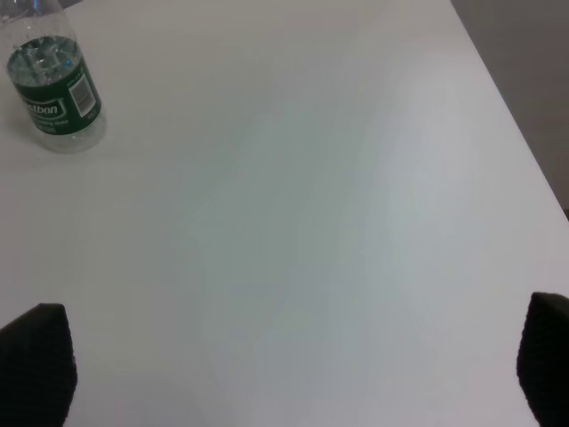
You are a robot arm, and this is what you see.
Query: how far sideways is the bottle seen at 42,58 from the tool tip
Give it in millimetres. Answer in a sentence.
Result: The arm's lateral step to align the jaws with the bottle seen at 42,58 is 179 mm to the left.
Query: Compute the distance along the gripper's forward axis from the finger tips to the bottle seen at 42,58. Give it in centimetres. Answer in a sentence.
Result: In the gripper's forward direction, the gap from the tips to the bottle seen at 42,58 measures 31.1 cm.
